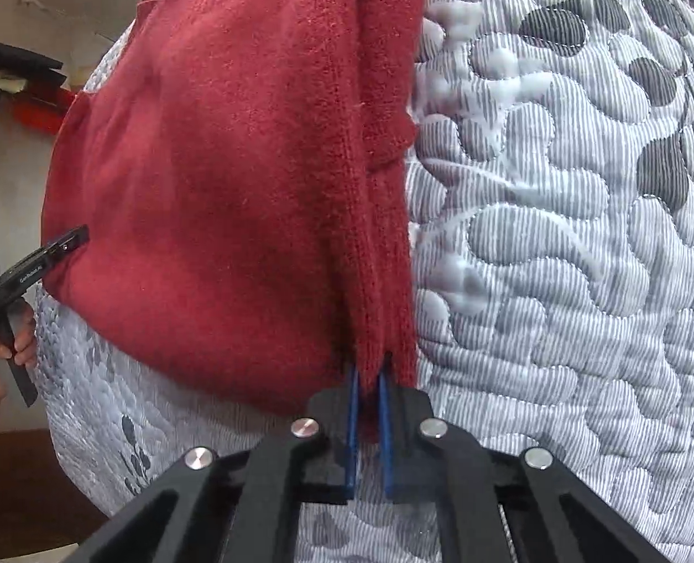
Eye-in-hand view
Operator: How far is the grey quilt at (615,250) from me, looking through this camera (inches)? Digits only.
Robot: 3.2
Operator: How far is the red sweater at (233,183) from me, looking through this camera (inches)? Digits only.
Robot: 5.1
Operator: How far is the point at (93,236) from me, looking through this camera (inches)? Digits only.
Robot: 9.7
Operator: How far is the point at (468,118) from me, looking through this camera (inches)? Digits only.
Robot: 4.0
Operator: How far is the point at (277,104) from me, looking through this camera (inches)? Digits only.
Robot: 4.3
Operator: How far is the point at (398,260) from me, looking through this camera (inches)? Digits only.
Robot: 4.5
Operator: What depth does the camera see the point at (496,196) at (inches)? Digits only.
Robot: 3.8
